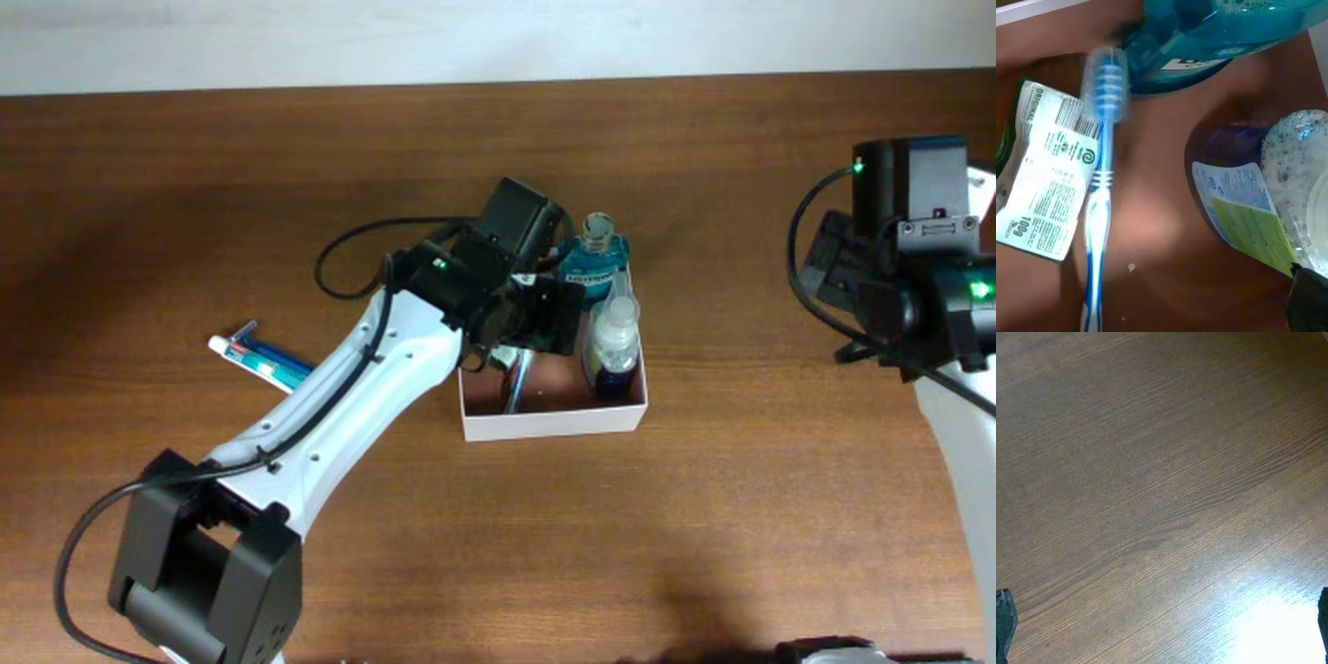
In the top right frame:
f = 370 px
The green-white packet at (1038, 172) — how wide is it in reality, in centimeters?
5.5
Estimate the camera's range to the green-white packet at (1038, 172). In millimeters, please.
188
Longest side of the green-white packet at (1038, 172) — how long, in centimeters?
8.5
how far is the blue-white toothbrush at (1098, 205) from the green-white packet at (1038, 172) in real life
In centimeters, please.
3.7
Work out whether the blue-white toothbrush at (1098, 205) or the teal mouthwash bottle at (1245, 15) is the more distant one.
blue-white toothbrush
